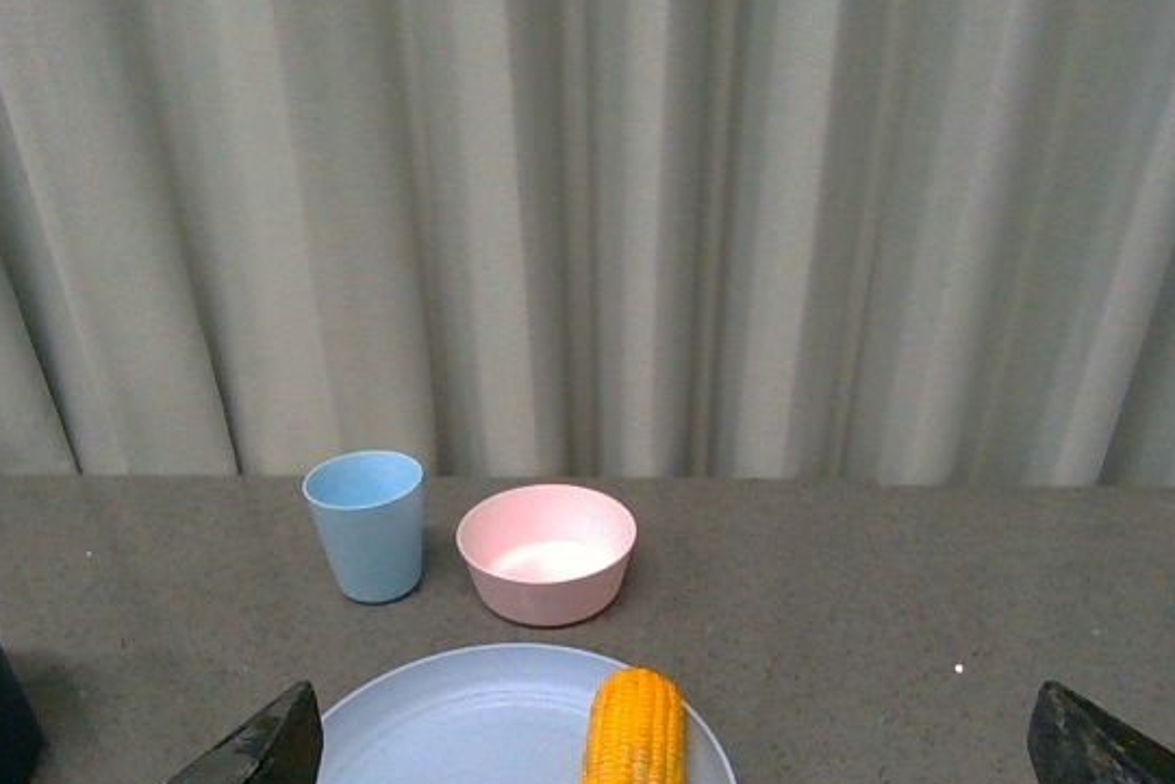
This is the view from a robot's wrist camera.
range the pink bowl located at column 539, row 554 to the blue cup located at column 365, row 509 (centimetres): 14.3
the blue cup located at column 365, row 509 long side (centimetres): 10.3
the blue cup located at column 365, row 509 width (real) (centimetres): 6.8
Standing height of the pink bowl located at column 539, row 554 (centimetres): 4.3
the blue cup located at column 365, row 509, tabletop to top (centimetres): 8.3
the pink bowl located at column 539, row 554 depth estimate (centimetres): 63.6
